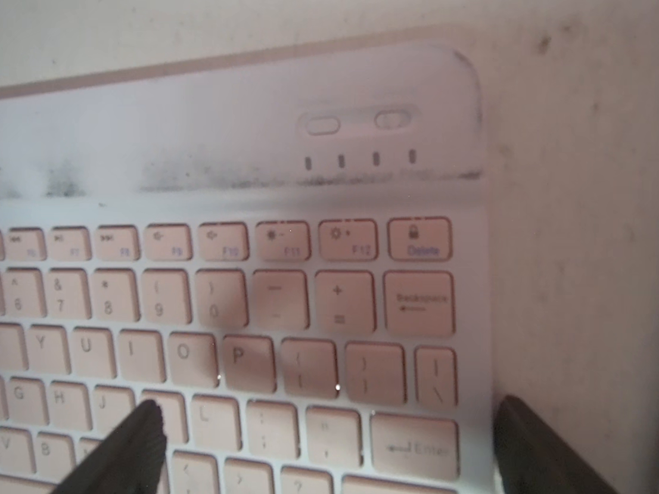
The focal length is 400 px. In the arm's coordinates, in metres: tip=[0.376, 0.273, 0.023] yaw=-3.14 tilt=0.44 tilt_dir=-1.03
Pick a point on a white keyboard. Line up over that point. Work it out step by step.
White keyboard: at (252, 277)
Spot straight below the gripper: (341, 391)
Error right in the image: about -0.025 m
Error up in the image: about 0.028 m
Image right, in the arm's axes = (cos(yaw), sin(yaw)) = (cos(-3.14), sin(-3.14)) = (-1.000, -0.002)
Image up, in the arm's axes = (-sin(yaw), cos(yaw)) = (0.002, -1.000)
Move = error right * image right + error up * image up = -0.025 * (-1.000, -0.002) + 0.028 * (0.002, -1.000) = (0.025, -0.028) m
Goal = tip + move = (0.376, 0.273) + (0.025, -0.028) = (0.401, 0.245) m
Distance to move = sqrt(0.025^2 + (-0.028)^2) = 0.038 m
Lined up before moving (within 0.02 m)? 0.038 >= 0.02, so no
